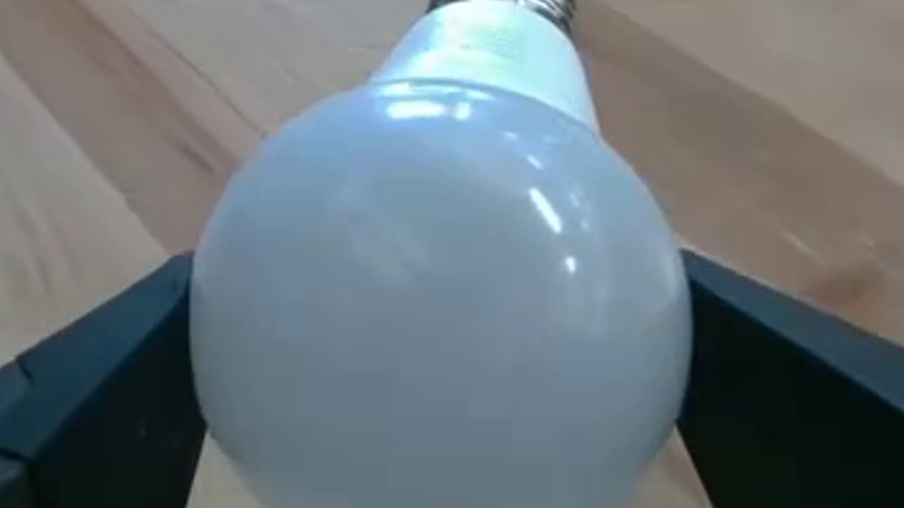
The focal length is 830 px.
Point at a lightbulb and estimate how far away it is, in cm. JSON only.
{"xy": [440, 320], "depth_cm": 7.8}
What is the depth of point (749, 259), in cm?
17.9
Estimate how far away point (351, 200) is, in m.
0.082
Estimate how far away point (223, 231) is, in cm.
8.9
